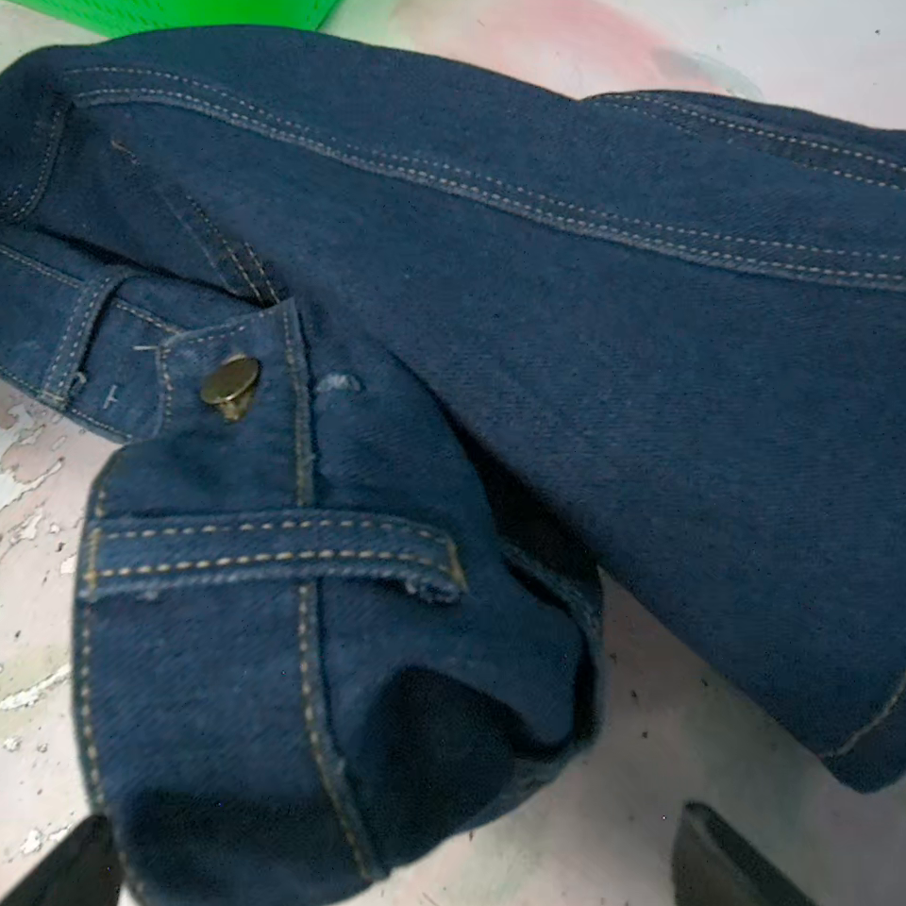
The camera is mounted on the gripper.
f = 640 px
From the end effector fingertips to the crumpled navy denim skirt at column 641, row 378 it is 0.124m.
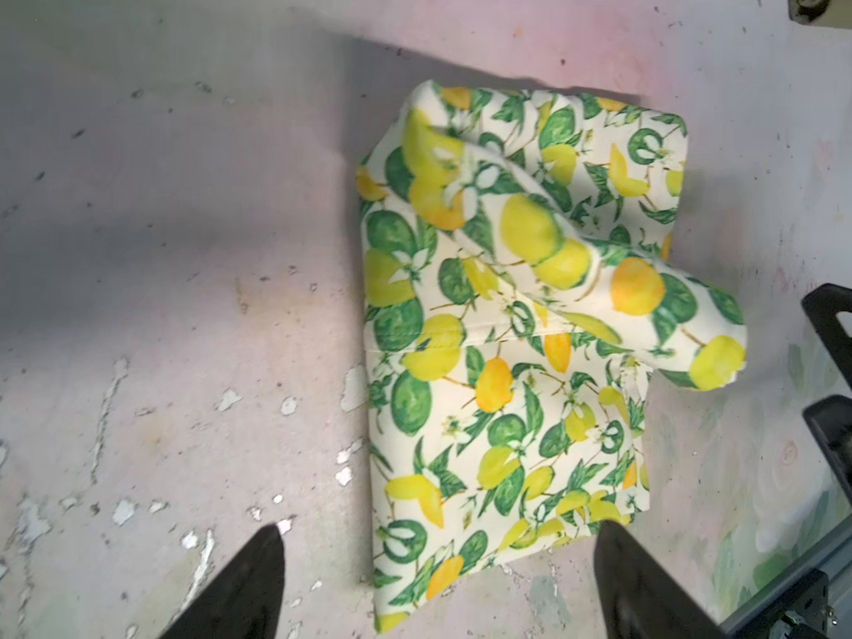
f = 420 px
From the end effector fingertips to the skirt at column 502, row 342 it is 0.111m.
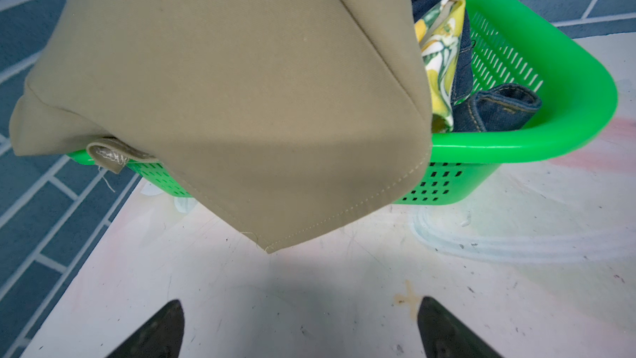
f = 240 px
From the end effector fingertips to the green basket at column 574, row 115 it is 0.154m.
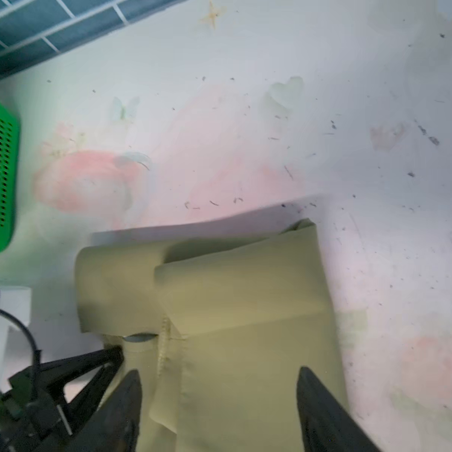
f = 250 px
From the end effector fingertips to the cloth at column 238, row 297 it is 0.113m.
